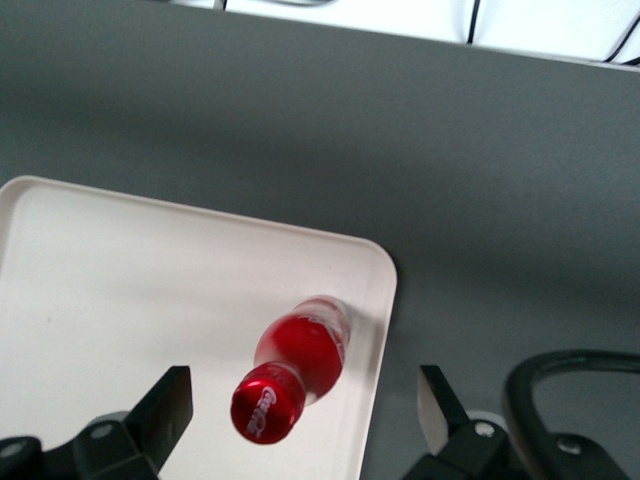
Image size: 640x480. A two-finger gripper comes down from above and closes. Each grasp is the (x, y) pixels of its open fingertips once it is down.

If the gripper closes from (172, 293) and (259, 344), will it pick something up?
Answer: No

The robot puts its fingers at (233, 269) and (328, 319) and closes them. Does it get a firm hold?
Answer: No

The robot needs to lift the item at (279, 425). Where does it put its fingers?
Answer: [[235, 356], [323, 414]]

